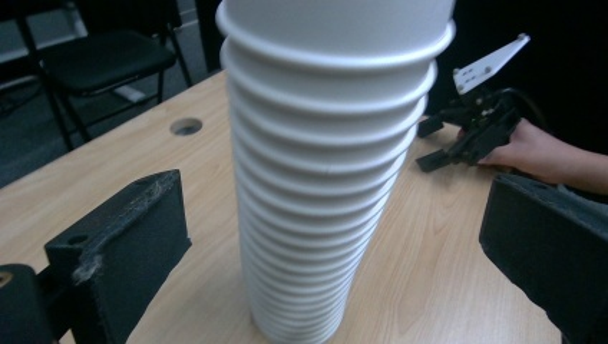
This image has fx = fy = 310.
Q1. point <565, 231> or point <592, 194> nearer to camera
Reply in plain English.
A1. The nearer one is point <565, 231>.

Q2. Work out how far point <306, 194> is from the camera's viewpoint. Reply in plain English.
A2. 13.3cm from the camera.

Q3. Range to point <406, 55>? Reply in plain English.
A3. Its depth is about 9.7cm.

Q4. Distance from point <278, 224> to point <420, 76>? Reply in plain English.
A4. Best guess: 9.0cm.

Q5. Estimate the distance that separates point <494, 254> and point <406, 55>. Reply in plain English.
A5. The distance is about 6.4cm.

